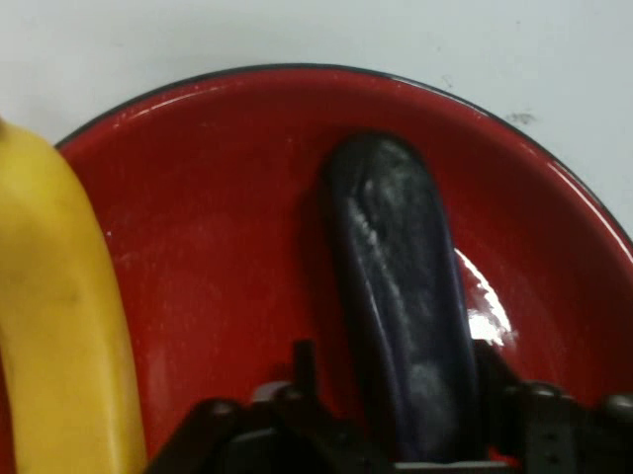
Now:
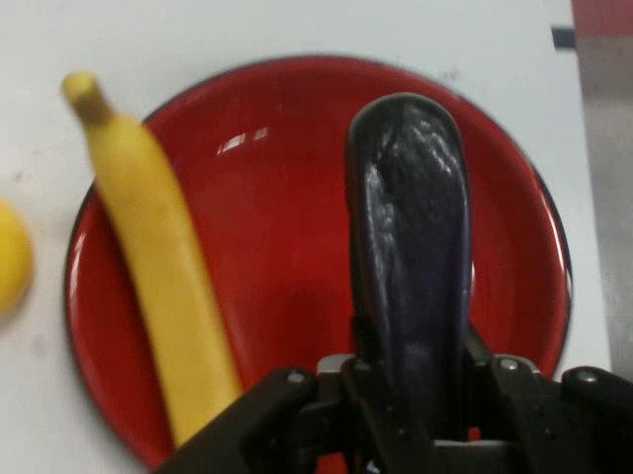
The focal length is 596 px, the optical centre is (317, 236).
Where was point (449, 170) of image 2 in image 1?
moved
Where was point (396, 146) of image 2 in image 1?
moved
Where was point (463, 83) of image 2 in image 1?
[538, 133]
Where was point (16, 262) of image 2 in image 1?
out of view
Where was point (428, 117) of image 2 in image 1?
moved
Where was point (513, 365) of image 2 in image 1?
on the gripper
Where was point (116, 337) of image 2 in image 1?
out of view
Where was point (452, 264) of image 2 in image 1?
moved
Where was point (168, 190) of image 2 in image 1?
[84, 263]
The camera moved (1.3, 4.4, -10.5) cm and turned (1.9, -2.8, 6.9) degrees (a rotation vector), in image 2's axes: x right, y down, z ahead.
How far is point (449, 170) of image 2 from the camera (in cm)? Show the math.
In image 1: it moved, so can't triangulate
Estimated depth ~ 16.1 cm
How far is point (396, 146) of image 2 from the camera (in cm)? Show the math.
In image 1: it moved, so can't triangulate
Estimated depth ~ 16.1 cm
